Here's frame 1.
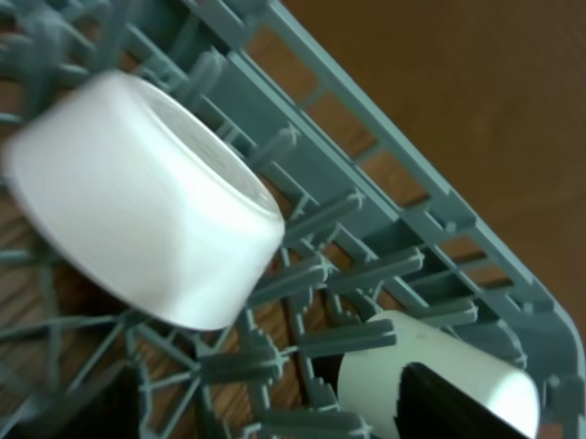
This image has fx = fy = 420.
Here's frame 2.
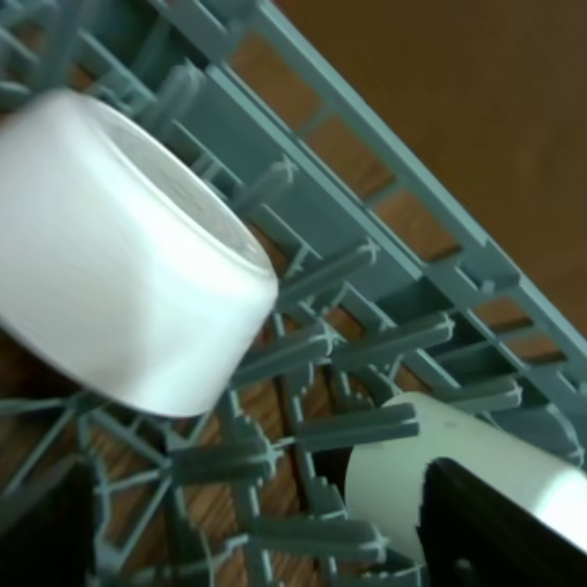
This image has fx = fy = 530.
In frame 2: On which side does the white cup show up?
right
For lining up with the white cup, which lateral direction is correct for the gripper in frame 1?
right
